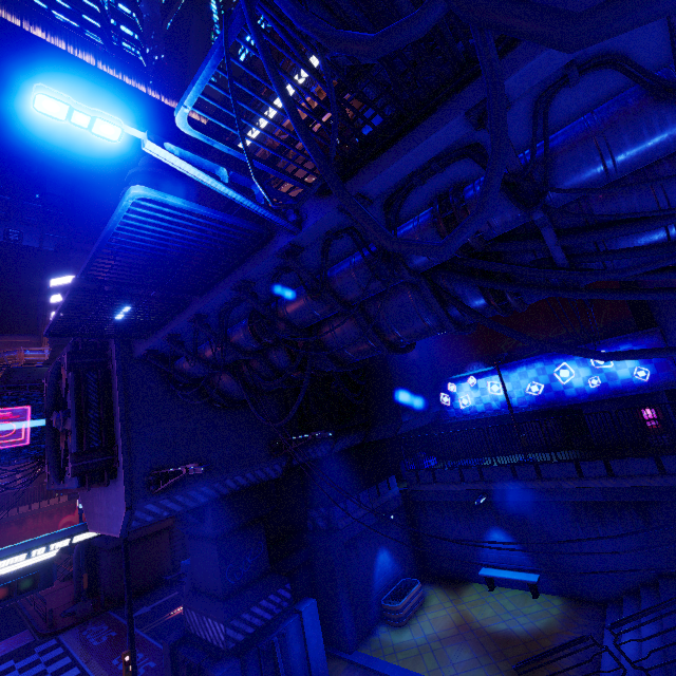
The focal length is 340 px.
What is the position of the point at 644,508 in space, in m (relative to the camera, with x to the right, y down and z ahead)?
(11.20, 6.23, 12.34)

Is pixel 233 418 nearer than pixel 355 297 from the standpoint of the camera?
No

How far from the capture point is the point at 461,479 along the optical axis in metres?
16.9

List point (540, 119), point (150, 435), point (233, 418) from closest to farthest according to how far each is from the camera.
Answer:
point (540, 119) < point (150, 435) < point (233, 418)

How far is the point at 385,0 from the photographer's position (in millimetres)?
2844

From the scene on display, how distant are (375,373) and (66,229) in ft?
265

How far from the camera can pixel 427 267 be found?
5.64m

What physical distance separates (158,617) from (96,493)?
1520cm

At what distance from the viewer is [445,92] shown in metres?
3.81

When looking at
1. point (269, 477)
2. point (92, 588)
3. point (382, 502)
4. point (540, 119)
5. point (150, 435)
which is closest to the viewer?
point (540, 119)

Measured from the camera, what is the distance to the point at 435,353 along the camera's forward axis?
83.3ft

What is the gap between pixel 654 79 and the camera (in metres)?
3.19

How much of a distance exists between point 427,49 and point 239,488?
13.0 meters

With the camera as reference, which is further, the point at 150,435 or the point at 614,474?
the point at 614,474

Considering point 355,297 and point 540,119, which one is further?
point 355,297

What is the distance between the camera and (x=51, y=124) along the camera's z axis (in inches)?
2452

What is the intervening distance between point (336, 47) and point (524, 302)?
521 centimetres

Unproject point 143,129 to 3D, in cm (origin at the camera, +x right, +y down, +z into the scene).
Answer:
(-224, -240, 389)

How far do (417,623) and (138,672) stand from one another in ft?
42.4

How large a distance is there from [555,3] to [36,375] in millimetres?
29427

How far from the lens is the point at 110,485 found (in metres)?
10.0

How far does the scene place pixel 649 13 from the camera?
3.13 ft

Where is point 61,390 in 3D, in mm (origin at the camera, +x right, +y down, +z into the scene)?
(-9449, 1789, 11562)
